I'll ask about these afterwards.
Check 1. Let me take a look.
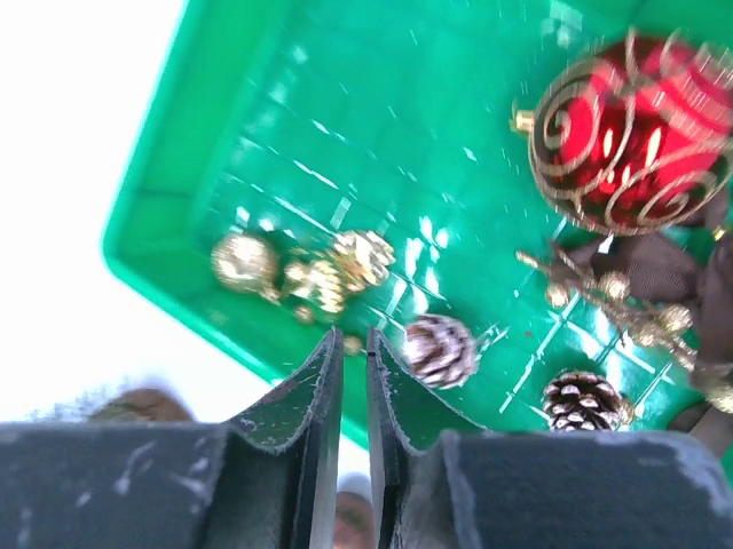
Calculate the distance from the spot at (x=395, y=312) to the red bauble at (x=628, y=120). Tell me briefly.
About 152 millimeters.
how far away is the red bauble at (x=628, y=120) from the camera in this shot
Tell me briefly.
It's about 155 millimeters away.
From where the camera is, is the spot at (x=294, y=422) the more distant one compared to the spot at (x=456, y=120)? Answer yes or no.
no
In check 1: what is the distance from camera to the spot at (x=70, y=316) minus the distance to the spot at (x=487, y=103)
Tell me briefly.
The spot at (x=70, y=316) sits 106 millimeters further back.
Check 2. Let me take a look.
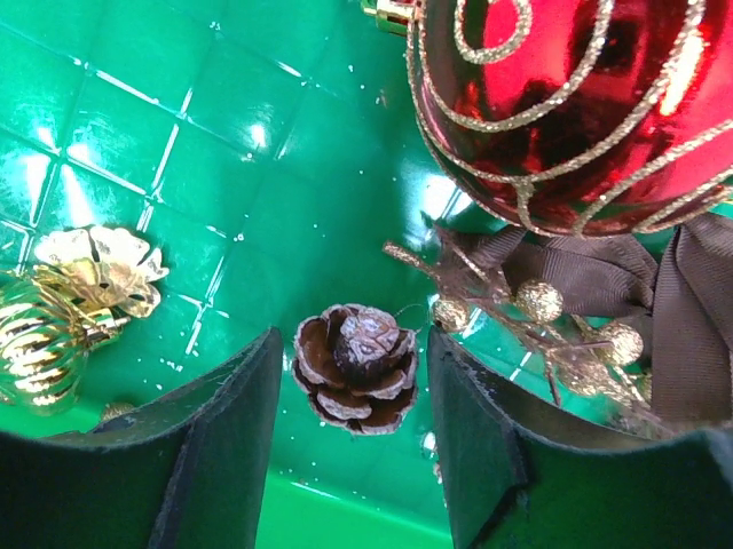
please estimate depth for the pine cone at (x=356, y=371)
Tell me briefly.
I'd say 121 millimeters.
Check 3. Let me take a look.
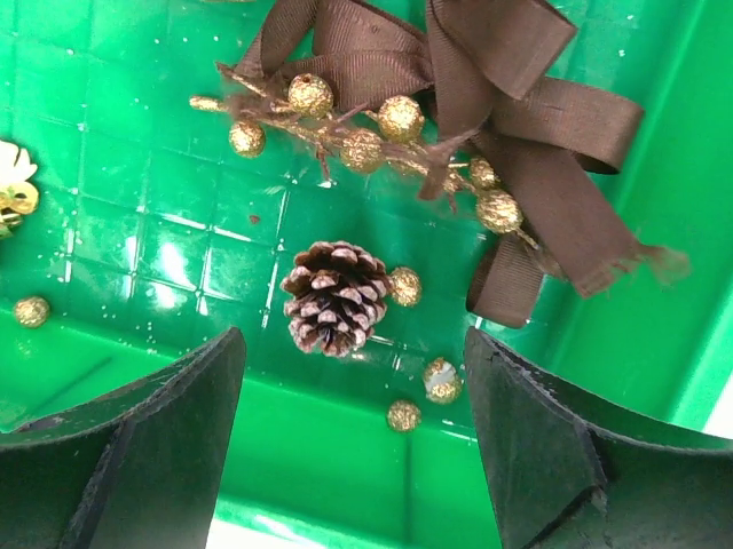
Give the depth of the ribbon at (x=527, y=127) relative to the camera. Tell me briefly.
Roughly 126 millimeters.
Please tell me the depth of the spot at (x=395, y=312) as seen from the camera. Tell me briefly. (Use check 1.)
264 millimeters, roughly.
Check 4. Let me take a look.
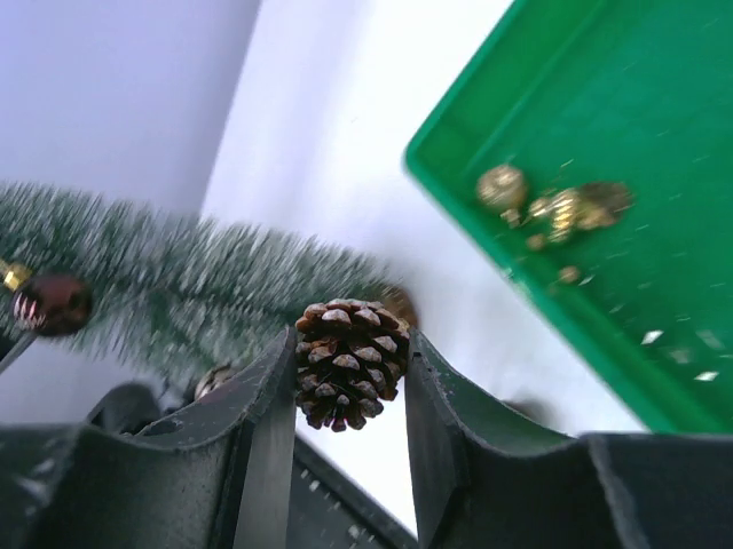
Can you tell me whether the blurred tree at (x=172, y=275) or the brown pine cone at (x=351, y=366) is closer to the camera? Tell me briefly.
The nearer one is the brown pine cone.
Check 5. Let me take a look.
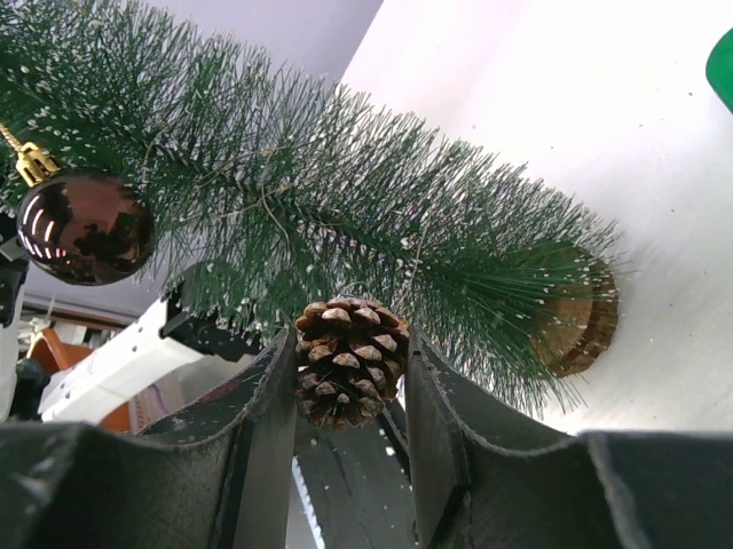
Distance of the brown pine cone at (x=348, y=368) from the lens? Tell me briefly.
Looks like 132 millimeters.
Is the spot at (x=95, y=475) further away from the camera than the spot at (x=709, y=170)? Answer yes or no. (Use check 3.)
no
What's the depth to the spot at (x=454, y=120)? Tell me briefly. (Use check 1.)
Around 239 millimeters.
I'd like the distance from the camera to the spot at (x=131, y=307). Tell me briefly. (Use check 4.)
Somewhere near 280 millimeters.
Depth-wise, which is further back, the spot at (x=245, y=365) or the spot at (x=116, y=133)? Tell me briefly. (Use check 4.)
The spot at (x=116, y=133) is more distant.
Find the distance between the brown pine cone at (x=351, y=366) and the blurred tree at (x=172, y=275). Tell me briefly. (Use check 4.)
It comes to 198 millimeters.
